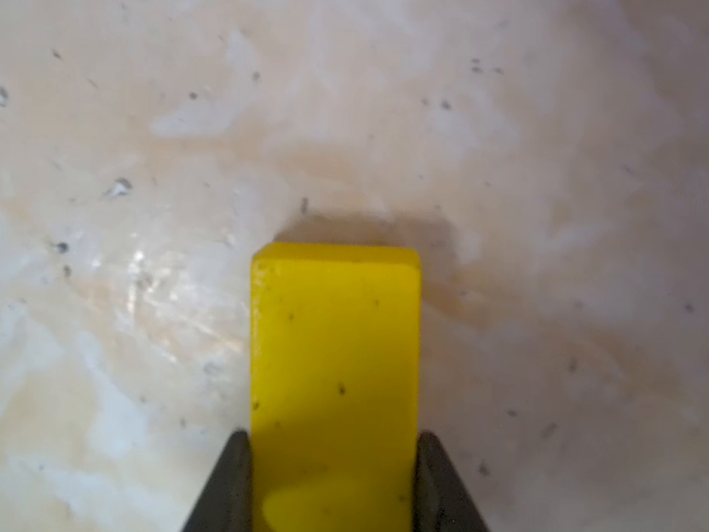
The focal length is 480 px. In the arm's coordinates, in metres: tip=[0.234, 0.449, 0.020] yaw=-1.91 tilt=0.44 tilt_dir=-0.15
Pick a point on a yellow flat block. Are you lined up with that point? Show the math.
Yellow flat block: at (335, 408)
Going straight down, the gripper lands at: (311, 470)
Gap right in the picture ~ 0.006 m
Gap up in the picture ~ 0.014 m
Picture right, in the arm's axes = (cos(yaw), sin(yaw)) = (cos(-1.91), sin(-1.91)) = (-0.333, -0.943)
Picture up, in the arm's axes = (-sin(yaw), cos(yaw)) = (0.943, -0.333)
Move = gap right * picture right + gap up * picture up = 0.006 * (-0.333, -0.943) + 0.014 * (0.943, -0.333) = (0.011, -0.010) m
New position = tip + move = (0.234, 0.449) + (0.011, -0.010) = (0.245, 0.439) m
Length of the move = sqrt(0.011**2 + (-0.010)**2) = 0.015 m
Lined up (within 0.02 m)? 0.015 < 0.02, so yes
